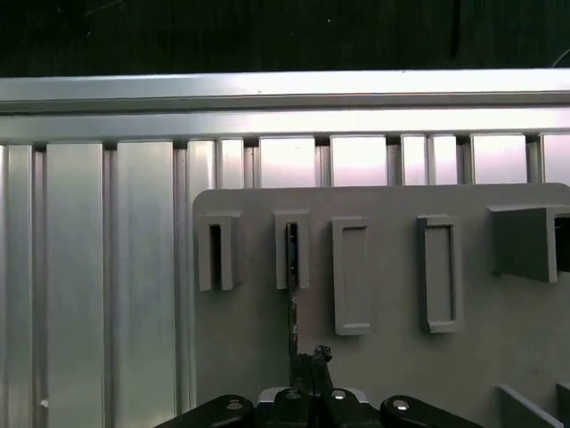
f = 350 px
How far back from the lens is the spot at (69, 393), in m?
0.192 m

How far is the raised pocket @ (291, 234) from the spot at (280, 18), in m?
1.047 m

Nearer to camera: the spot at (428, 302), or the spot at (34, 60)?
The spot at (428, 302)

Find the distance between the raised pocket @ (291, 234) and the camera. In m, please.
0.166 m

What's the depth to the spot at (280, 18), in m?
1.027 m

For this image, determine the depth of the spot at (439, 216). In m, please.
0.180 m

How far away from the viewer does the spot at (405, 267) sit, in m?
0.187 m

